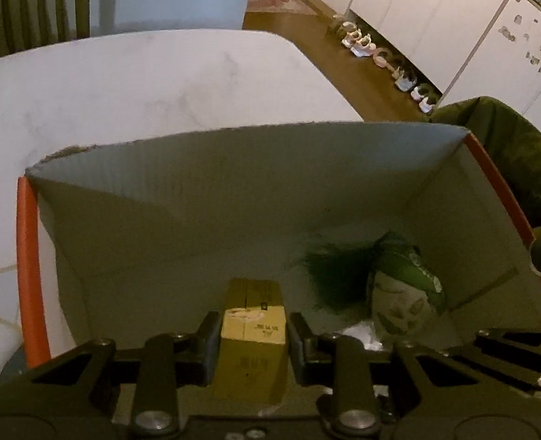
Would you say the small carton near (254, 331) is behind the big box near (217, 182), depth-wise, from the camera's view? Write 1 for yes and 0 for no. 0
What depth does the camera see the open cardboard box near (245, 182) at (meters)? Use a full sentence. The distance from the camera to the open cardboard box near (245, 182) is 0.19 metres.
hey which is further back, the spot at pixel (5, 212) or the white marble-look table near (115, 79)
Use a full sentence. In terms of distance to the camera, between the spot at pixel (5, 212) and the white marble-look table near (115, 79) the larger belongs to the white marble-look table near (115, 79).
